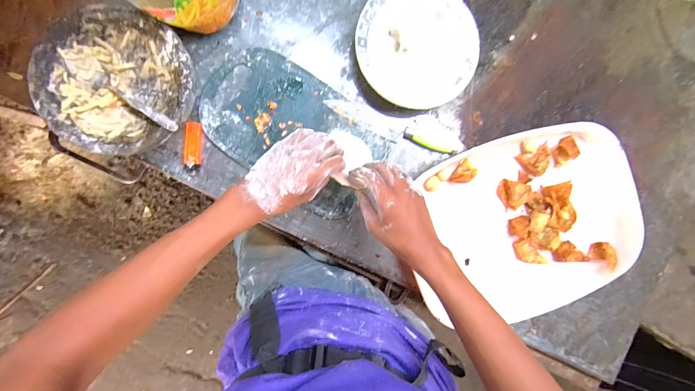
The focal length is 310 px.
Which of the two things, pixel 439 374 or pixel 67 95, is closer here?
pixel 439 374

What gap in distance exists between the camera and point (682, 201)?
0.601m

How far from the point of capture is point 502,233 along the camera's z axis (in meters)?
0.560

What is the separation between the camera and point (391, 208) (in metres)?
0.385

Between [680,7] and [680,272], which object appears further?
[680,272]

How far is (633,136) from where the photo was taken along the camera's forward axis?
56.5 cm

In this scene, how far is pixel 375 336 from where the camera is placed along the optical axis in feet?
1.142

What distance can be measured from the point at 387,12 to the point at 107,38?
1.361ft

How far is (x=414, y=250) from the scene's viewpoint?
385mm

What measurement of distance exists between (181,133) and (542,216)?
606 mm

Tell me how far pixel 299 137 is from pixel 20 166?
1.352 meters

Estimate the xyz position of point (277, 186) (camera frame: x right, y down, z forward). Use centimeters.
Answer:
(-8.5, -1.0, 37.8)

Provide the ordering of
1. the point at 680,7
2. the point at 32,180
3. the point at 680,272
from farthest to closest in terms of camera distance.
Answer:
the point at 32,180 > the point at 680,272 > the point at 680,7

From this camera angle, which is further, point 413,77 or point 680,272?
point 680,272

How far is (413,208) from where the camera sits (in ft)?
1.299

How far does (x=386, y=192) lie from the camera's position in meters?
0.387

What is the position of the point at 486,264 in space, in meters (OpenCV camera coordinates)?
(0.260, 0.128, 0.578)

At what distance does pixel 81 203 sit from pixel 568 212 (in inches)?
59.46

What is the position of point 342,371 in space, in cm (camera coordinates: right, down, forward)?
(-0.4, 15.9, 27.8)

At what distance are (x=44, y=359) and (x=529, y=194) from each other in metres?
0.633

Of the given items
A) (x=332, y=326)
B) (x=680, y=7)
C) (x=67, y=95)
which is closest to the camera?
(x=332, y=326)

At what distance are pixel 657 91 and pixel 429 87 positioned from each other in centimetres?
44.6

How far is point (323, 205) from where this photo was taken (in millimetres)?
514
